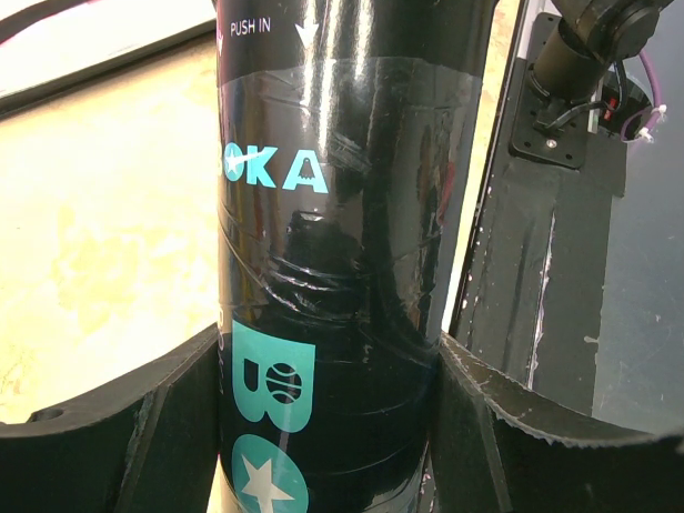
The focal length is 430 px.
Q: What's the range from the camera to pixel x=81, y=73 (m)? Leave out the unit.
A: 0.397
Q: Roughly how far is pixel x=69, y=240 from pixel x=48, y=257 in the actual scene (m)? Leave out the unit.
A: 0.020
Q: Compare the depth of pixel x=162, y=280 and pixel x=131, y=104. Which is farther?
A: pixel x=131, y=104
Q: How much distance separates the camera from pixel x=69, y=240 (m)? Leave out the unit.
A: 0.356
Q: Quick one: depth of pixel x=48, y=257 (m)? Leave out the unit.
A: 0.349
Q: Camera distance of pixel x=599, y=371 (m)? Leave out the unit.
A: 0.328
